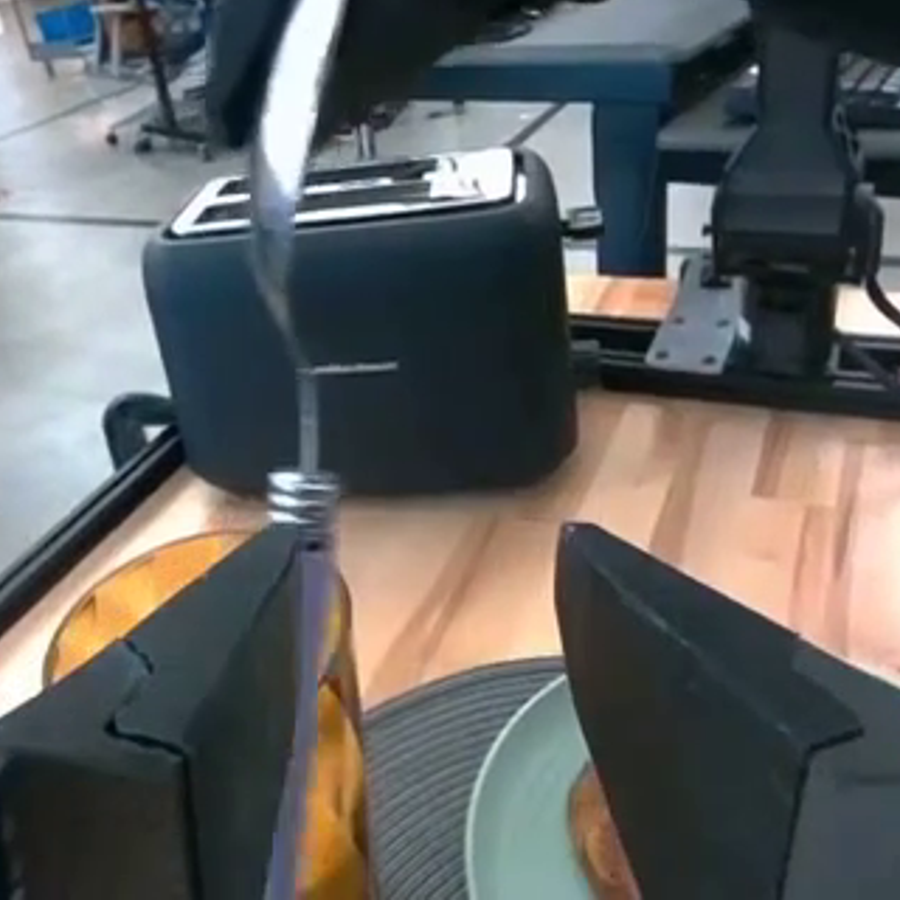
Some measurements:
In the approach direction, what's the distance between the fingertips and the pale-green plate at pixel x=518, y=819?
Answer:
around 6.9 in
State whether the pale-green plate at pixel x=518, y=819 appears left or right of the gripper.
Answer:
right
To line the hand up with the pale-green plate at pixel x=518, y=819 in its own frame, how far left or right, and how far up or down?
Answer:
right 2.1 in / down 8.3 in
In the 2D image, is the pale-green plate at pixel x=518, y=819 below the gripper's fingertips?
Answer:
yes
